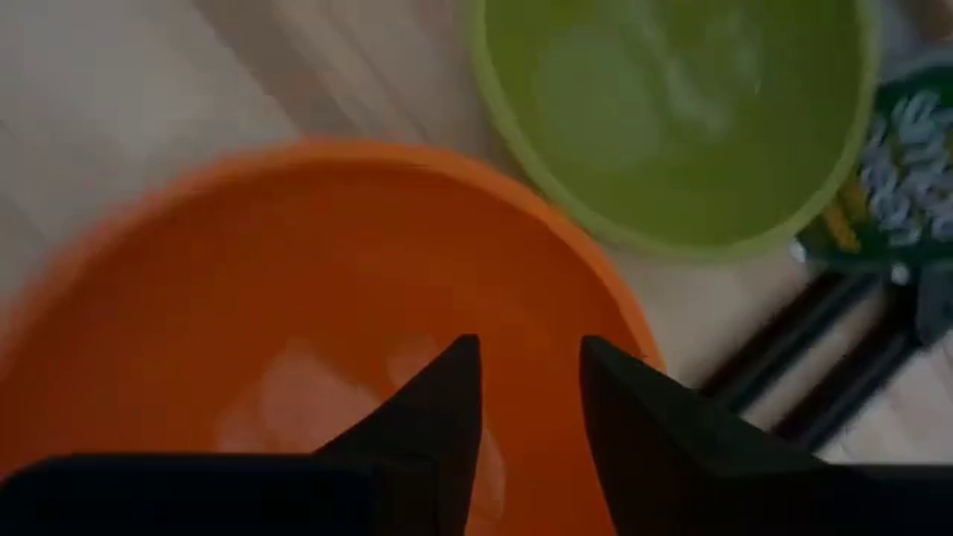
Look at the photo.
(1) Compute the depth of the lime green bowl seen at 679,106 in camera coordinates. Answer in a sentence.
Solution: I'd say 0.273 m.
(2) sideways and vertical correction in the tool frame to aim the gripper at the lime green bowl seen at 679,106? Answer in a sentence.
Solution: You'd move 0.102 m right and 0.047 m up.
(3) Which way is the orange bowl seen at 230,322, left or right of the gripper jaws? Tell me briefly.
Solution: Easy: left.
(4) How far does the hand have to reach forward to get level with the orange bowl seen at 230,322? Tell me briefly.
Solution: The orange bowl seen at 230,322: 0.088 m.
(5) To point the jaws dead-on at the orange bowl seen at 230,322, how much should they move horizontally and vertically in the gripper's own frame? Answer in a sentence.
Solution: Move 0.117 m left and 0.037 m down.
